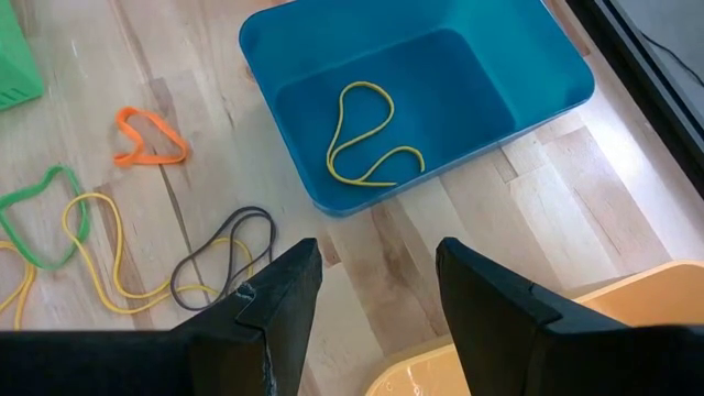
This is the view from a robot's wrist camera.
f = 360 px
If I add a logo on one half, which half makes it overlap the part of the blue basket at 475,62, right or left?
[A] right [B] left
A
A puck slides from the blue basket at 475,62 horizontally toward the left border of the image. Will it go over the image's central vertical line?
[A] yes [B] no
A
